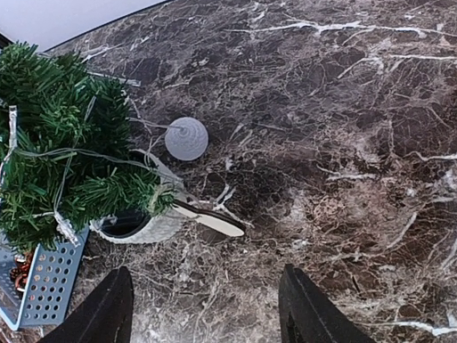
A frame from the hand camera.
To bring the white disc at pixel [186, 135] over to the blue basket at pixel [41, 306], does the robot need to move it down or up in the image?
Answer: down
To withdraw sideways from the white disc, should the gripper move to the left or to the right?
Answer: right
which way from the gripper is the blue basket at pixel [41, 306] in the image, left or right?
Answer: left
